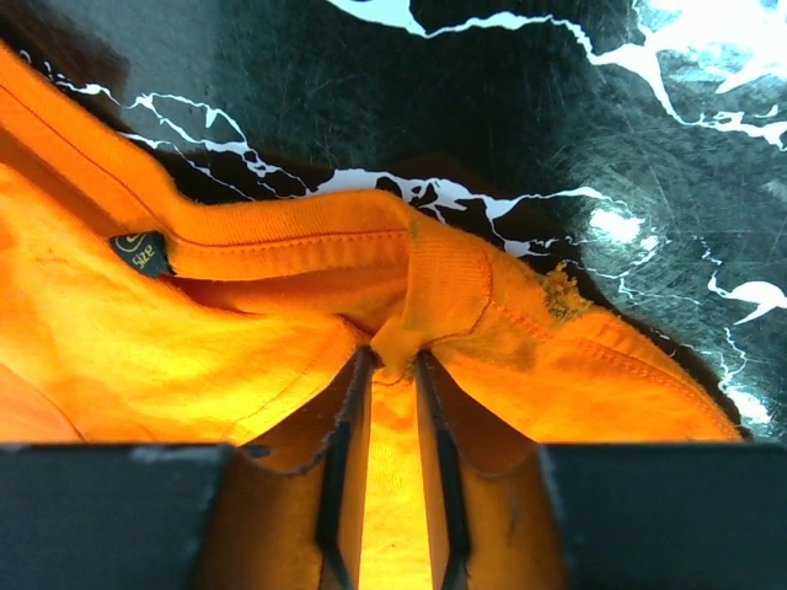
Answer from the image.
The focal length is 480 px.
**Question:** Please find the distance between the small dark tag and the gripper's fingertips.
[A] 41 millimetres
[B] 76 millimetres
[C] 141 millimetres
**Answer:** B

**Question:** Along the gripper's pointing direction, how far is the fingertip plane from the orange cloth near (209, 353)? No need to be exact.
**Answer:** 11 millimetres

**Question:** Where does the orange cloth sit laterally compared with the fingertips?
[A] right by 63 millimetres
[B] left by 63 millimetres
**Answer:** B

